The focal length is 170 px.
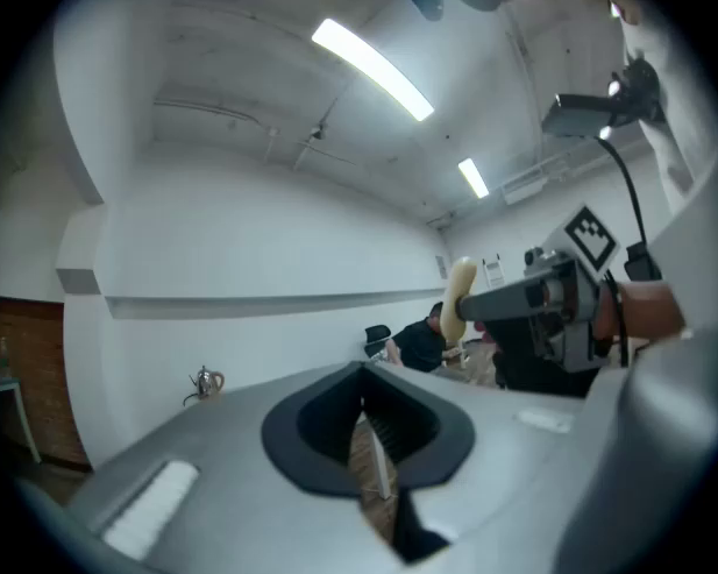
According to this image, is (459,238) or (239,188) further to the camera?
(459,238)

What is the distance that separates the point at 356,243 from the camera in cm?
206.8

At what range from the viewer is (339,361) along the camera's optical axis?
66.28 inches

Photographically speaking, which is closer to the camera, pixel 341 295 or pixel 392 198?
pixel 341 295

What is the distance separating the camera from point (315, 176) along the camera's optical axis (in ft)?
6.363

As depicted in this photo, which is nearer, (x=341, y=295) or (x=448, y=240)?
(x=341, y=295)

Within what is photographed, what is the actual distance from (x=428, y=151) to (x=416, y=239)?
1.510 meters

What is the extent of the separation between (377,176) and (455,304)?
8.340 feet

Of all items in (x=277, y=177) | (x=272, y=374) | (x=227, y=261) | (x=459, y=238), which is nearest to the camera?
(x=227, y=261)

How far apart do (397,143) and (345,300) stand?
80.79 inches

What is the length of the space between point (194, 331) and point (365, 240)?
199.2 centimetres

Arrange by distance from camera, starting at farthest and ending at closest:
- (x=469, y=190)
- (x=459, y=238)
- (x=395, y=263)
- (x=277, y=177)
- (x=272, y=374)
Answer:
(x=459, y=238), (x=469, y=190), (x=395, y=263), (x=277, y=177), (x=272, y=374)

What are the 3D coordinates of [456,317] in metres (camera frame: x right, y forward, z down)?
(0.092, 0.154, 0.029)

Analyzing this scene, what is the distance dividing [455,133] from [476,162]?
79.6 centimetres

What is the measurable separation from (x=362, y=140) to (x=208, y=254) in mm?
1999

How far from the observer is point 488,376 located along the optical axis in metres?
1.872

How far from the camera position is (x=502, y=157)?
6.680ft

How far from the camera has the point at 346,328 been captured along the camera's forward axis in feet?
5.976

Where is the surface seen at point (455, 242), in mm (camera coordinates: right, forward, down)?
(2352, 3922, -1062)

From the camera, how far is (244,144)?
50.98 inches

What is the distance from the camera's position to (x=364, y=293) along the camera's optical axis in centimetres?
195.5

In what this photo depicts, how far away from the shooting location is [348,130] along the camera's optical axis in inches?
61.30

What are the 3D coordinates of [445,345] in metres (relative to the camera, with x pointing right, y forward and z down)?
(0.797, 1.514, 0.543)
